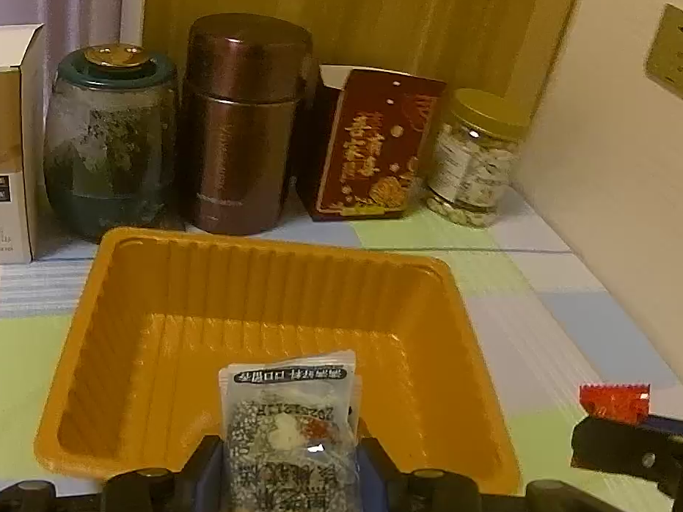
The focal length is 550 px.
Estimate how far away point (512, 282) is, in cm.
55.7
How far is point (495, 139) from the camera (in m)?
0.55
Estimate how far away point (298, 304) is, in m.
0.44
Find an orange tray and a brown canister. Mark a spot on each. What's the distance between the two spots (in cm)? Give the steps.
Orange tray: pixel (170, 306), depth ≈ 43.1 cm
Brown canister: pixel (248, 65), depth ≈ 42.6 cm
Gap across the image ≈ 21.1 cm
Depth gap = 43.1 - 42.6 = 0.5 cm
Straight-line distance = √(gap across the image² + depth gap²) = √(21.1² + 0.5²) = 21.1 cm
